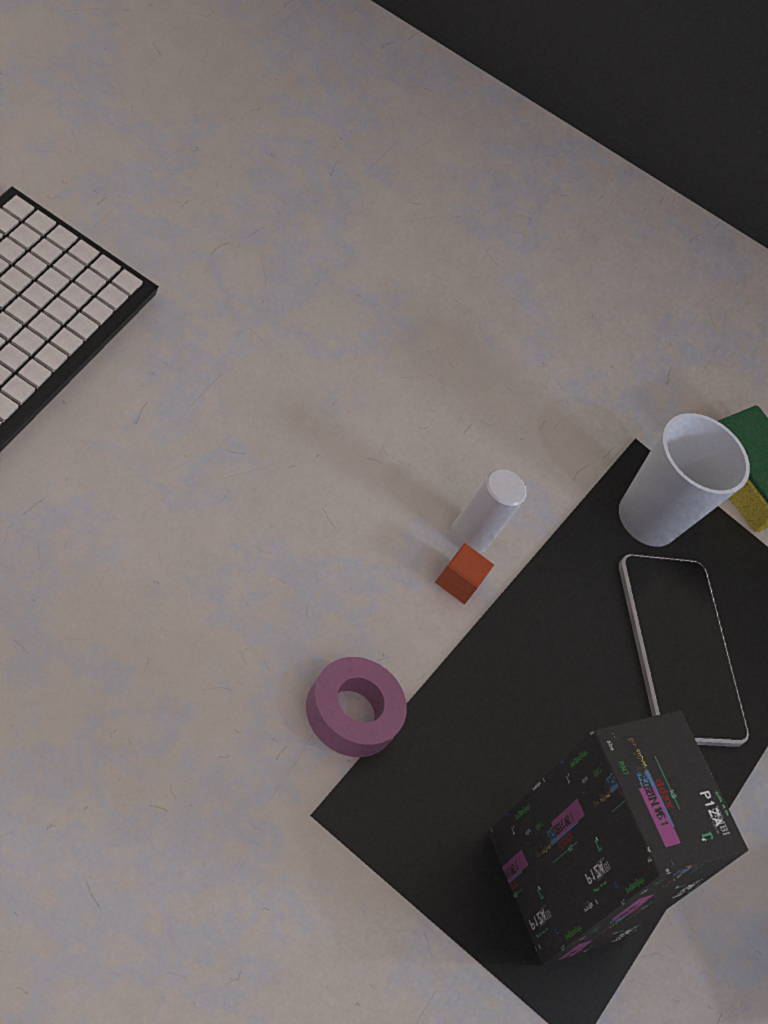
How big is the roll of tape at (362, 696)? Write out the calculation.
Real span ≈ 6.4 cm
Endpoints: (328, 746), (383, 668)
Span in pixels = √((383 - 328)² + (746 - 668)²) = 95 px
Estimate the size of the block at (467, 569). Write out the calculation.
Real span ≈ 3.4 cm
Endpoints: (449, 593), (479, 554)
Span in pixels = √((479 - 449)² + (593 - 554)²) = 49 px
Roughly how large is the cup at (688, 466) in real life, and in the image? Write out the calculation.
Real span ≈ 10.4 cm
Endpoints: (621, 518), (732, 433)
Span in pixels = √((732 - 621)² + (518 - 433)²) = 140 px
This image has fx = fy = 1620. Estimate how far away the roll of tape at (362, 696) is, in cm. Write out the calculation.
Distance = focal length × real span / span in pixels = 1620 × 6.4 / 95 = 109.1 cm
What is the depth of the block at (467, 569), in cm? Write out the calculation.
Distance = focal length × real span / span in pixels = 1620 × 3.4 / 49 = 112.4 cm
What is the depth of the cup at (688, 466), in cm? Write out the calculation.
Distance = focal length × real span / span in pixels = 1620 × 10.4 / 140 = 120.3 cm
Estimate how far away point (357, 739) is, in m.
1.020
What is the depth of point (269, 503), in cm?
112.2
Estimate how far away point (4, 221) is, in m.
1.153
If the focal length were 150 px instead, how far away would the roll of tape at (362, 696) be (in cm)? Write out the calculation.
Distance = focal length × real span / span in pixels = 150 × 6.4 / 95 = 10.1 cm
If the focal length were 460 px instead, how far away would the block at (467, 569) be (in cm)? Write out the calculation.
Distance = focal length × real span / span in pixels = 460 × 3.4 / 49 = 31.9 cm
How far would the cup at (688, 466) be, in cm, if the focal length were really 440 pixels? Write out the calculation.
Distance = focal length × real span / span in pixels = 440 × 10.4 / 140 = 32.7 cm
